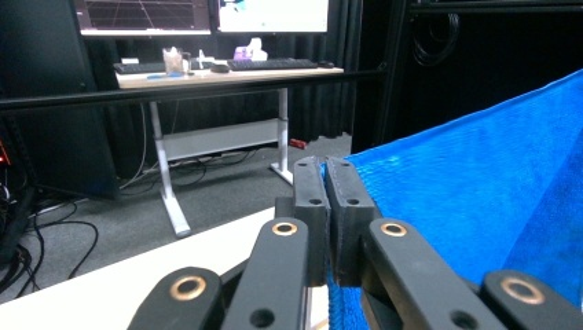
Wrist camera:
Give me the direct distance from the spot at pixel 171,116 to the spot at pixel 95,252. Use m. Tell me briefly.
Roughly 0.86 m in a straight line.

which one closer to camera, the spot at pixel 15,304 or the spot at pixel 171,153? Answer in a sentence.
The closer one is the spot at pixel 15,304.

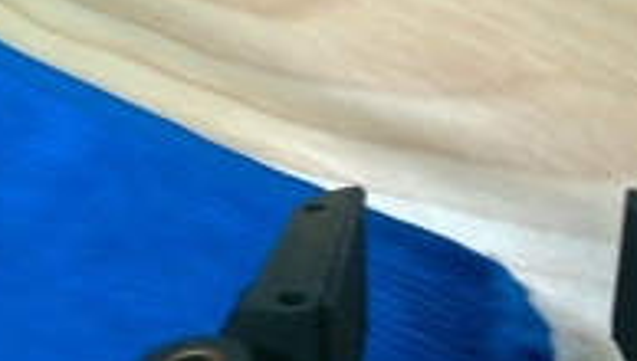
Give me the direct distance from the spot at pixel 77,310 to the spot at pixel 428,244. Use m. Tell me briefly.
Roughly 0.06 m in a straight line.

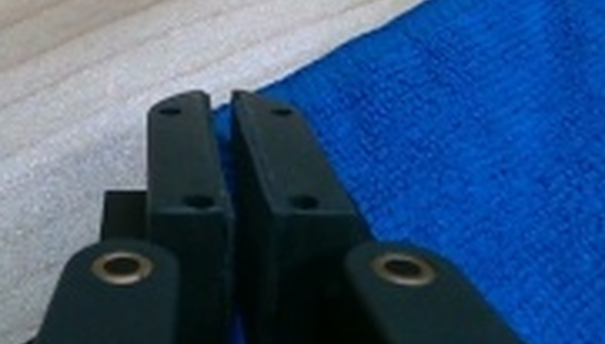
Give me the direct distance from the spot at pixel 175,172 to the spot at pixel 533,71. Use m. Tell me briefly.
Roughly 0.08 m in a straight line.

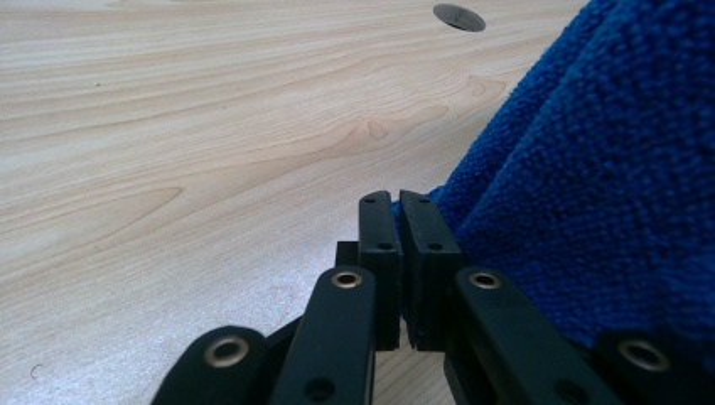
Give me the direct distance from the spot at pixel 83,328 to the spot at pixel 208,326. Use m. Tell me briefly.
Roughly 0.04 m in a straight line.

